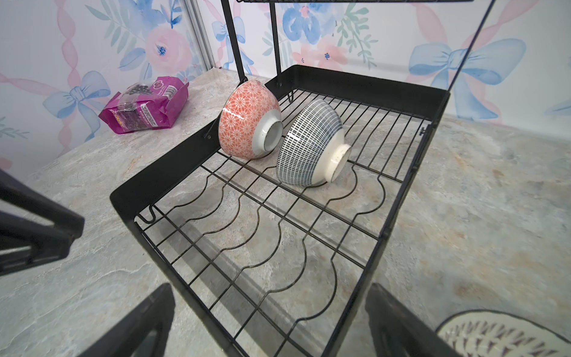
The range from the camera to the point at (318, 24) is 45.8cm.
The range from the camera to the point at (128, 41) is 52.5cm.
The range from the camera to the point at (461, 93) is 39.0cm.
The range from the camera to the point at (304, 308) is 21.5cm.
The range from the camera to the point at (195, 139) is 31.1cm.
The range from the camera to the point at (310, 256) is 24.8cm.
